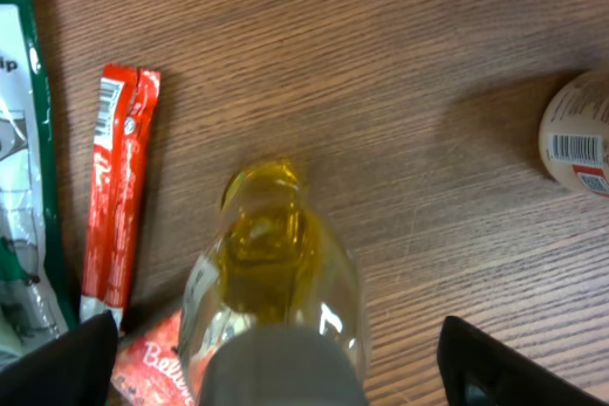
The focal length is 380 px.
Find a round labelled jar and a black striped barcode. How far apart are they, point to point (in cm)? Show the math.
Round labelled jar: pixel (597, 135), depth ≈ 16.6 cm
Black striped barcode: pixel (574, 149), depth ≈ 17.9 cm
Difference in the image plane ≈ 0.5 cm
Depth difference = 17.9 - 16.6 = 1.3 cm
Total distance = √(difference in the image plane² + depth difference²) = √(0.5² + 1.3²) = 1.4 cm
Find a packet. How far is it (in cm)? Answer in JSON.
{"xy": [129, 91], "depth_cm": 18.3}
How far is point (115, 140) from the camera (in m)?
0.186
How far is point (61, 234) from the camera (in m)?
0.206
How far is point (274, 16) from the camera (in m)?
0.191
